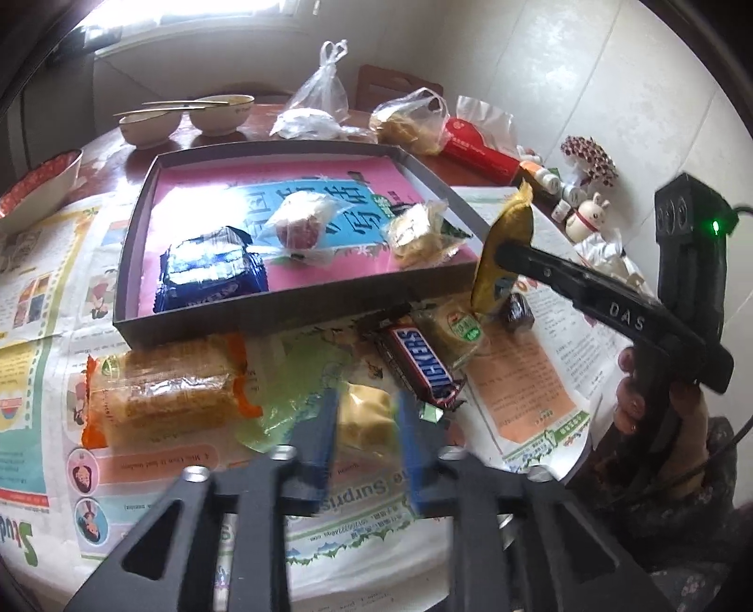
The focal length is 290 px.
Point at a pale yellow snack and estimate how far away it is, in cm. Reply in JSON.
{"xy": [367, 416], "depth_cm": 11.3}
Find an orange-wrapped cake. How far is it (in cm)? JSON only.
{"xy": [169, 390], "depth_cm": 10.9}
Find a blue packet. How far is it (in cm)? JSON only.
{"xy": [211, 273], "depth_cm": 14.4}
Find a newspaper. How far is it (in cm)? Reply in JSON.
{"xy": [532, 390], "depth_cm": 20.0}
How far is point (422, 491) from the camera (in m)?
0.069
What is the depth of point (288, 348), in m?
0.169
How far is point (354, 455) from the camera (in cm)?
14.0
